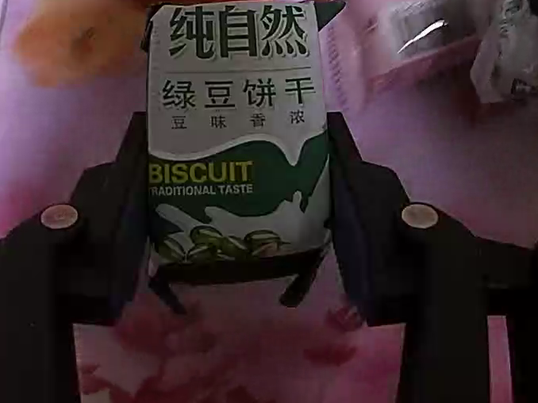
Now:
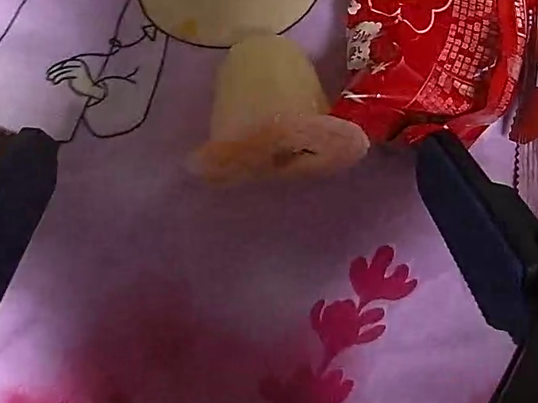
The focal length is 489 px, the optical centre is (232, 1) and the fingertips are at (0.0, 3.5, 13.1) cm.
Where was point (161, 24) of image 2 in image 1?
out of view
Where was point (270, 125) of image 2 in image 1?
[60, 18]
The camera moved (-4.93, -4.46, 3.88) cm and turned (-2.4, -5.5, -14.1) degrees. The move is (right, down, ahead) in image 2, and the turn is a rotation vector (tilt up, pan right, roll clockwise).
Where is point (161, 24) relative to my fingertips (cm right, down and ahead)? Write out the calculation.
In image 1: out of view, so can't triangulate
Depth ≈ 15.4 cm
Right of the camera = (x - centre x) · depth / focal length = (161 - 232) · 15.4 / 489 = -2.2 cm
Down from the camera = (y - centre y) · depth / focal length = (24 - 1) · 15.4 / 489 = 0.7 cm
From the fingertips = (right, down, depth) - fingertips = (-2.2, 0.7, 15.4) - (0.0, 3.5, 13.1) = (-2.2, -2.8, 2.3) cm
If I closed now, would that point be between the fingertips? no
